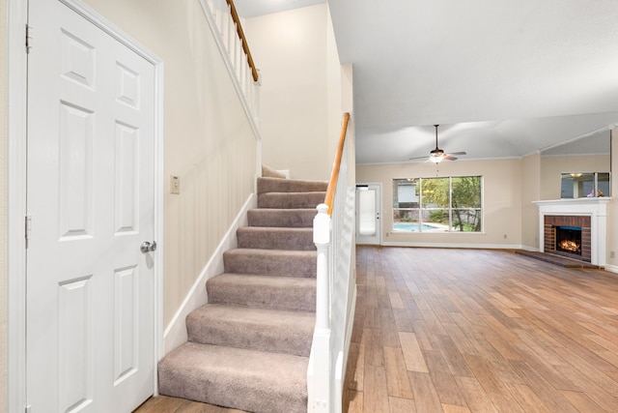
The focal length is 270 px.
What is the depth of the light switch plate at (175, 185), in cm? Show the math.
Edges: (175, 175), (175, 194)
True size ≈ 12.7 cm
Size in the image = 194 − 175 = 19 px
Depth = focal length × true size ÷ size in the image = 270 × 12.7 ÷ 19 = 180.5 cm
